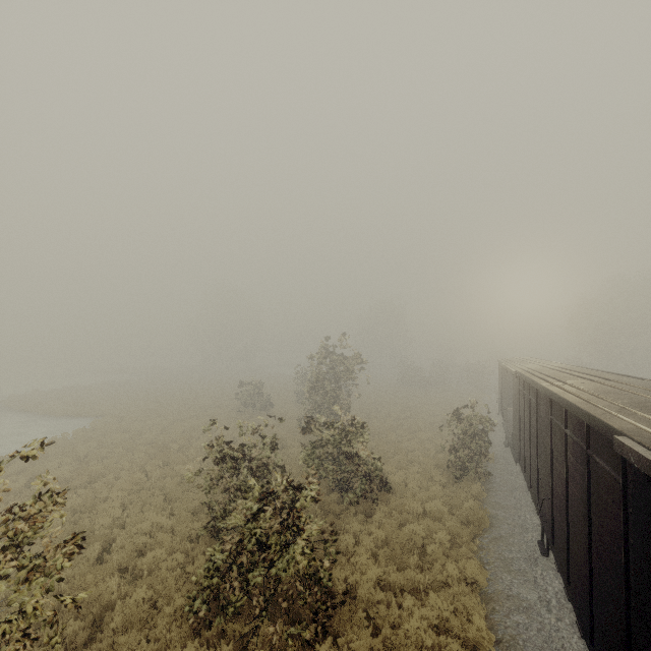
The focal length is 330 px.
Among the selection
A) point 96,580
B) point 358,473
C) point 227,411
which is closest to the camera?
point 96,580

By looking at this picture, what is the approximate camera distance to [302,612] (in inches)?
288

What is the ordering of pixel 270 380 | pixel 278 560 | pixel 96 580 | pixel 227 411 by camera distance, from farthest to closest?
1. pixel 270 380
2. pixel 227 411
3. pixel 96 580
4. pixel 278 560

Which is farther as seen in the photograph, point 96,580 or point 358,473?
point 358,473

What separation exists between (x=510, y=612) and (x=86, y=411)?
31.1m

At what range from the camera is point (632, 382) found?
696cm

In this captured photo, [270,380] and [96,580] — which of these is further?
[270,380]

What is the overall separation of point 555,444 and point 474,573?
4212 mm

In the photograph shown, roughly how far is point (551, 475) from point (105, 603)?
10653mm

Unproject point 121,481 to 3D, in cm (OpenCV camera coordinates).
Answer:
(-870, 666, 1389)

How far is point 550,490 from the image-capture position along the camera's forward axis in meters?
7.29

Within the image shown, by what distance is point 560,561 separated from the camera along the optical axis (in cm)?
659

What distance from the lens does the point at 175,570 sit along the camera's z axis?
346 inches

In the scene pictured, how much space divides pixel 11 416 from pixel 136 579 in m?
27.0

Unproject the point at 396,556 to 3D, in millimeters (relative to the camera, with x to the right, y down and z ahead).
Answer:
(1999, 6543, 9203)

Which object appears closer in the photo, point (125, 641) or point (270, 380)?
point (125, 641)

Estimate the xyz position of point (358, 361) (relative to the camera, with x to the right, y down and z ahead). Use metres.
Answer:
(1.96, 2.14, 19.27)

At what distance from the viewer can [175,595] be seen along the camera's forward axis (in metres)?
7.59

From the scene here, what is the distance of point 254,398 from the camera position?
27.9 meters

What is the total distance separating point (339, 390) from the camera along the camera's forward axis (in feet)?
69.0

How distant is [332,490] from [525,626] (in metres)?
8.07

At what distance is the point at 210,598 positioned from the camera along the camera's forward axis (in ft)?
23.0
